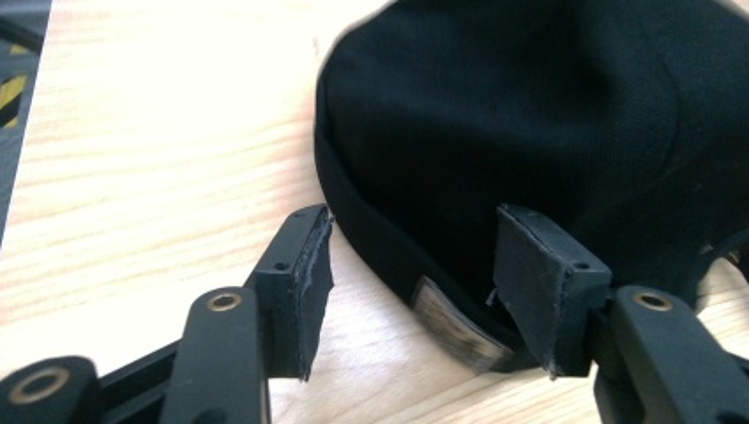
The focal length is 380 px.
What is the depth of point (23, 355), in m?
0.128
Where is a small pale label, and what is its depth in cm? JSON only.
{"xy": [451, 322], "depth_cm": 11.8}
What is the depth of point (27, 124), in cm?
17.9
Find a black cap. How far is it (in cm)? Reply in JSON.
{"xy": [550, 133], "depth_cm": 9.0}
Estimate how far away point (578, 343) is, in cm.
7.4
